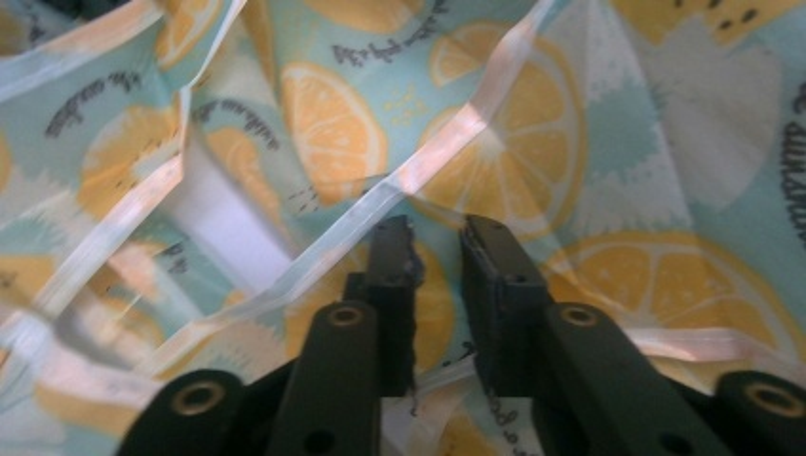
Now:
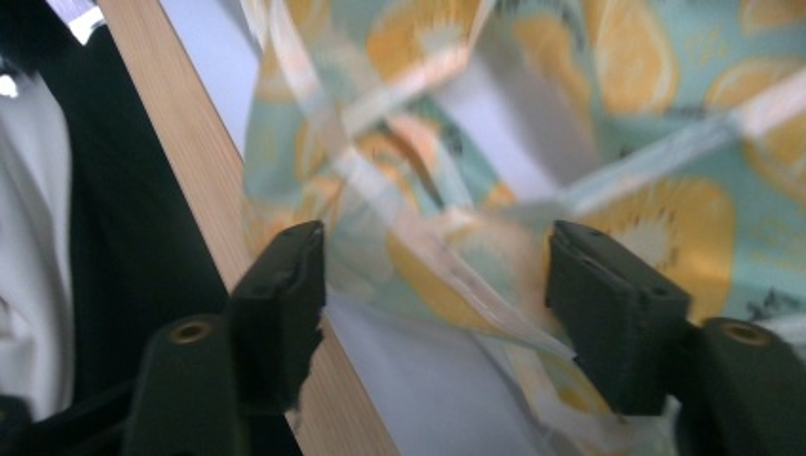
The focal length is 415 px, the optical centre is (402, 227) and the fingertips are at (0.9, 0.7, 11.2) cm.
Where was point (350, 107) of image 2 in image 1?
[63, 260]
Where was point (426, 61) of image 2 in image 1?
[141, 186]
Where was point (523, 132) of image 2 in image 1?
[265, 225]
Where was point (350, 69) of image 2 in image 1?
[58, 219]
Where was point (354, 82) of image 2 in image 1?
[65, 233]
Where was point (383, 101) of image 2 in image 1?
[101, 243]
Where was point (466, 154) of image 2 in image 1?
[192, 268]
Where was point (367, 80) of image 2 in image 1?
[80, 227]
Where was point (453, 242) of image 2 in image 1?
[188, 360]
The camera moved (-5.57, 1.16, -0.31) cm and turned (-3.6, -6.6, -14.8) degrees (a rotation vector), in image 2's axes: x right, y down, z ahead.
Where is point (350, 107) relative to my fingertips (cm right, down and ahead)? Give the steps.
Same point in image 1: (63, 260)
Lens distortion: small
Without the rotation = (63, 260) rotated by (3.6, 6.6, 14.8) degrees = (141, 158)
Parallax in x = 141 - 350 = -209 px
Pixels from centre = 141 - 402 = -261 px
Depth = (focal length · move right - pixels from centre · move ahead) / parallax = (415 · (-5.57) - (-261) · (-0.31)) / (-209) = (-2311.55 - 80.91) / (-209) = -2392.46 / (-209) = 11.4 cm
Right of the camera = (x - centre x) · depth / focal length = (350 - 402) · 11.4 / 415 = -1.4 cm
Down from the camera = (y - centre y) · depth / focal length = (107 - 227) · 11.4 / 415 = -3.3 cm
From the fingertips = (right, down, depth) - fingertips = (-1.4, -3.3, 11.4) - (0.9, 0.7, 11.2) = (-2.3, -4.0, 0.2) cm
If I closed now, would that point be between the fingertips? no
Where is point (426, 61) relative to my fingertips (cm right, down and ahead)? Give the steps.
Same point in image 1: (141, 186)
Lens distortion: small
Without the rotation = (141, 186) rotated by (3.6, 6.6, 14.8) degrees = (221, 106)
Parallax in x = 221 - 426 = -205 px
Pixels from centre = 221 - 402 = -181 px
Depth = (focal length · move right - pixels from centre · move ahead) / parallax = (415 · (-5.57) - (-181) · (-0.31)) / (-205) = (-2311.55 - 56.11) / (-205) = -2367.66 / (-205) = 11.5 cm
Right of the camera = (x - centre x) · depth / focal length = (426 - 402) · 11.5 / 415 = 0.7 cm
Down from the camera = (y - centre y) · depth / focal length = (61 - 227) · 11.5 / 415 = -4.6 cm
From the fingertips = (right, down, depth) - fingertips = (0.7, -4.6, 11.5) - (0.9, 0.7, 11.2) = (-0.2, -5.3, 0.3) cm
If I closed now, would that point be between the fingertips? no
